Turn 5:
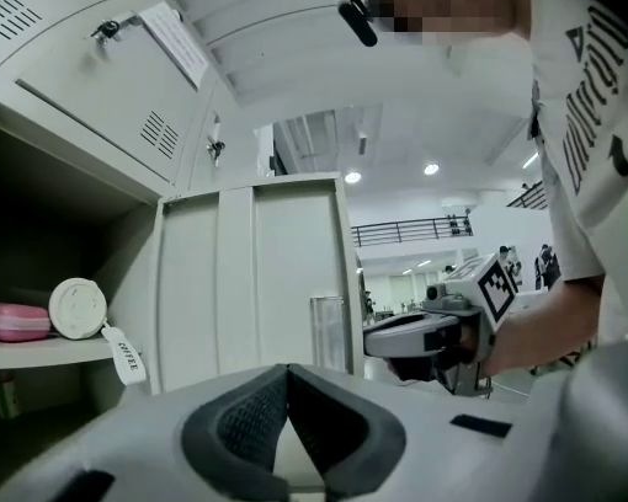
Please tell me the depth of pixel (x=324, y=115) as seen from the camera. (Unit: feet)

About 12.6 feet

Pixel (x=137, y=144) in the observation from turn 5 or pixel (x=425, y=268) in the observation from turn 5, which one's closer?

Pixel (x=137, y=144) in the observation from turn 5

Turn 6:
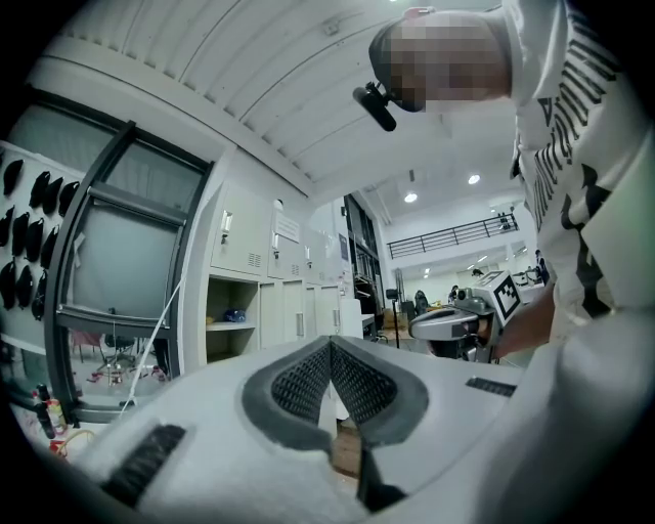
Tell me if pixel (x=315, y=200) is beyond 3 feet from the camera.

Yes

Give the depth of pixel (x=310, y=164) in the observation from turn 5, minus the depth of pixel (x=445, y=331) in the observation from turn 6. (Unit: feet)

15.9 feet

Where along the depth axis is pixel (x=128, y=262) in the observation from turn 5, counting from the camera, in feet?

About 0.7 feet

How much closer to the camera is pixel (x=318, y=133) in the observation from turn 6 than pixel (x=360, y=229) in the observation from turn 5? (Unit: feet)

16.3 feet

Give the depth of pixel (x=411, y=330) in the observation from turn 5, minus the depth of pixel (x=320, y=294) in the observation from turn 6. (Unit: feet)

-2.5 feet

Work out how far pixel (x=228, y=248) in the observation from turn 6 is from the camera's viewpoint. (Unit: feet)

About 2.0 feet

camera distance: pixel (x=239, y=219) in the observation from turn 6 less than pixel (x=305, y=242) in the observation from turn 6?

Yes

